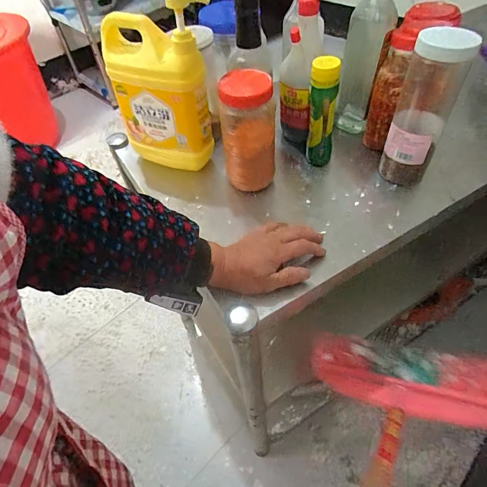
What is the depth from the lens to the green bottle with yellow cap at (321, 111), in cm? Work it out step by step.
Opposite edges: (327, 55), (317, 167)
Actual size parallel to the image plane ≈ 17.5 cm
Size in pixels = √((327 - 317)² + (167 - 55)²) = 112 px
Focal length ≈ 360 px
Distance = focal length × actual size / size in pixels = 360 × 17.5 / 112 = 56.2 cm
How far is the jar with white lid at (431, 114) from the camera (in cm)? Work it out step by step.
Opposite edges: (454, 27), (392, 183)
Actual size parallel to the image plane ≈ 23.8 cm
Size in pixels = √((454 - 392)² + (183 - 27)²) = 168 px
Distance = focal length × actual size / size in pixels = 360 × 23.8 / 168 = 51.0 cm
